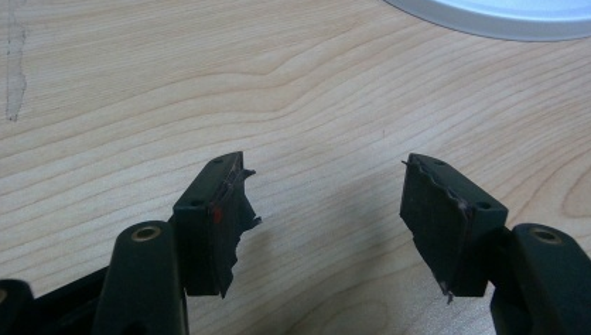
Q: how far away is the spot at pixel (447, 84) from the camera in this shot
(in millimeters) Roughly is fine.
A: 154 millimeters.
Q: depth of the spot at pixel (429, 89)
(in millimeters) Roughly is fine.
A: 153 millimeters.
Q: I want to know how far the spot at pixel (283, 85) is from the camera. (in millimeters) Roughly is fine.
A: 155 millimeters.
Q: The spot at pixel (304, 40) closer than 300 millimeters to the lens? Yes or no?
A: Yes.
Q: Work out whether the spot at pixel (192, 119) or the spot at pixel (463, 260) is the more distant one.
A: The spot at pixel (192, 119).
Q: What's the depth of the spot at pixel (238, 166) in this frame? (in millimeters) Roughly is fine.
A: 94 millimeters.
